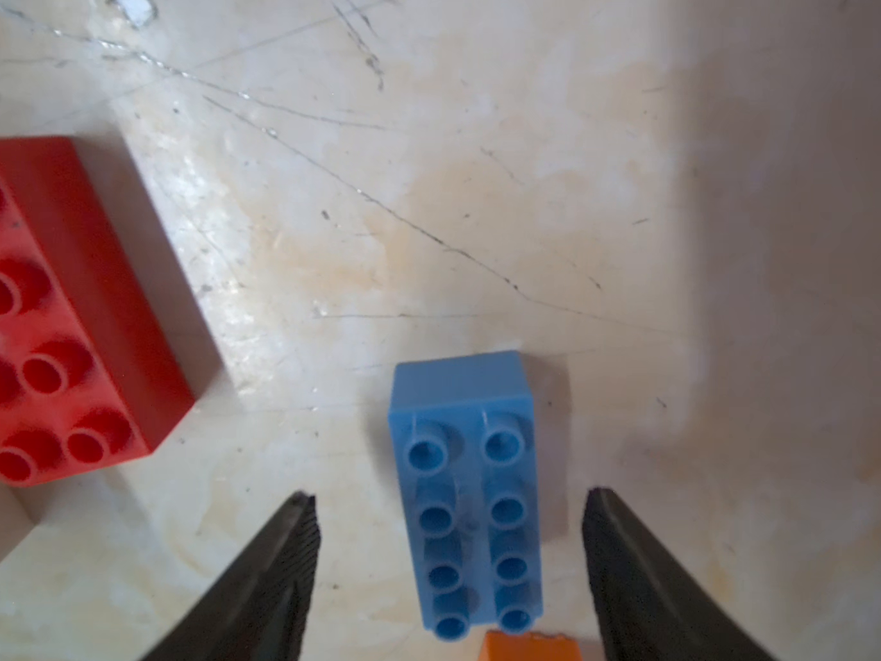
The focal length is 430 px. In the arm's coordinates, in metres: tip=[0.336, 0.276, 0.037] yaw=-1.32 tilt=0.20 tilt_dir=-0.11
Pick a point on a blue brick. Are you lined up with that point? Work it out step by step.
Blue brick: pixel (461, 490)
Where the gripper would land: (447, 517)
Offset right in the image: about 0.003 m
Offset up in the image: about 0.004 m
Image right, in the arm's axes = (cos(yaw), sin(yaw)) = (cos(-1.32), sin(-1.32)) = (0.248, -0.969)
Image up, in the arm's axes = (-sin(yaw), cos(yaw)) = (0.969, 0.248)
Move = offset right * image right + offset up * image up = 0.003 * (0.248, -0.969) + 0.004 * (0.969, 0.248) = (0.005, -0.002) m
Goal = tip + move = (0.336, 0.276) + (0.005, -0.002) = (0.341, 0.274) m
Length of the move = sqrt(0.005^2 + (-0.002)^2) = 0.005 m
Lined up (within 0.02 m)? 0.005 < 0.02, so yes
